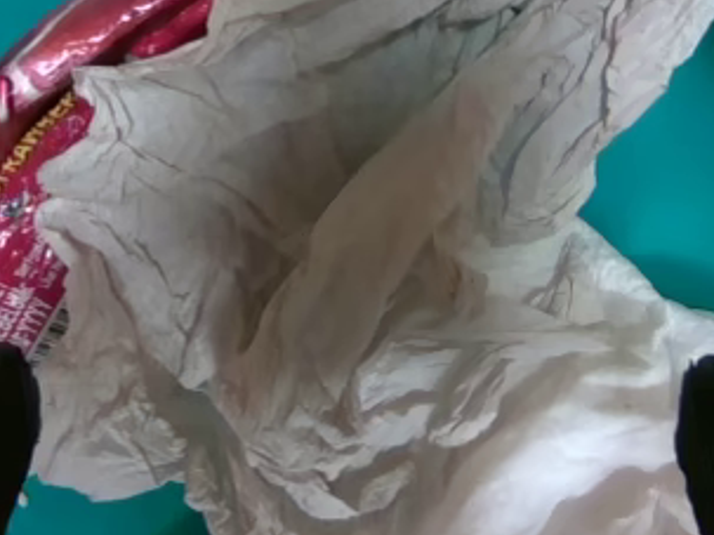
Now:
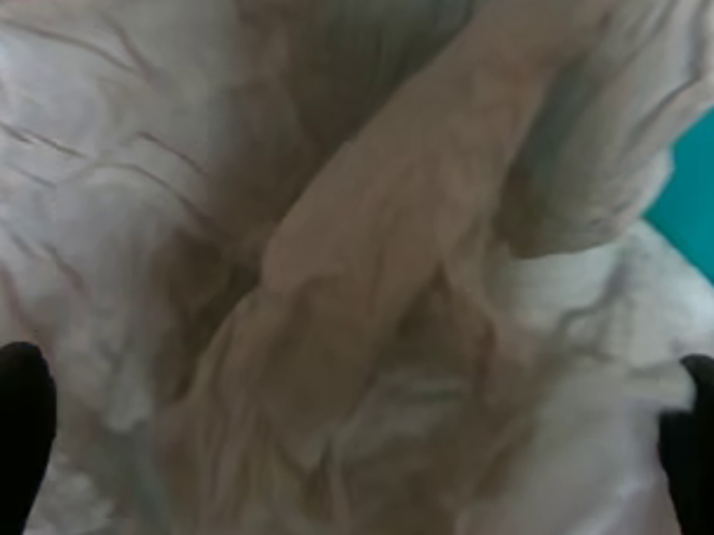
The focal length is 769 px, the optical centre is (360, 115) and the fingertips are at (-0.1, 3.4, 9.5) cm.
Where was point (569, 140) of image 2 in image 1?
[521, 159]
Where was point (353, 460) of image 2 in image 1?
[369, 398]
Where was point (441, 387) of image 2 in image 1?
[435, 342]
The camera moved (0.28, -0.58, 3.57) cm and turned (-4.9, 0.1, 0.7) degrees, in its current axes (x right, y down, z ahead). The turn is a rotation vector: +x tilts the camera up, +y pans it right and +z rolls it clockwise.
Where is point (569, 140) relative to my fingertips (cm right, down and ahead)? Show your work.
Same point in image 1: (521, 159)
Lens distortion: small
Without the rotation = (521, 159) rotated by (4.9, -0.1, -0.7) degrees = (520, 91)
Shift in x = 520 - 569 = -49 px
Pixels from centre = 520 - 360 = 160 px
Depth = (focal length * move right - pixels from centre * move ahead) / shift = (769 * 0.28 - 160 * 3.57) / (-49) = (215.32 - 571.2) / (-49) = -355.88 / (-49) = 7.3 cm
Right of the camera = (x - centre x) * depth / focal length = (569 - 360) * 7.3 / 769 = 2.0 cm
Down from the camera = (y - centre y) * depth / focal length = (140 - 115) * 7.3 / 769 = 0.2 cm
From the fingertips = (right, down, depth) - fingertips = (2.0, 0.2, 7.3) - (-0.1, 3.4, 9.5) = (2.1, -3.2, -2.2) cm
If I closed now, would that point be between the fingertips? no
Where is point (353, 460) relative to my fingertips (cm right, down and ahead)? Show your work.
Same point in image 1: (369, 398)
Lens distortion: small
Without the rotation = (369, 398) rotated by (4.9, -0.1, -0.7) degrees = (370, 325)
Shift in y = 325 - 460 = -135 px
Pixels from centre = 325 - 115 = 210 px
Depth = (focal length * move down - pixels from centre * move ahead) / shift = (769 * (-0.58) - 210 * 3.57) / (-135) = (-446.02 - 749.7) / (-135) = -1195.72 / (-135) = 8.9 cm
Right of the camera = (x - centre x) * depth / focal length = (353 - 360) * 8.9 / 769 = -0.1 cm
Down from the camera = (y - centre y) * depth / focal length = (460 - 115) * 8.9 / 769 = 4.0 cm
From the fingertips = (right, down, depth) - fingertips = (-0.1, 4.0, 8.9) - (-0.1, 3.4, 9.5) = (0.0, 0.6, -0.6) cm
If I closed now, would that point be between the fingertips? yes
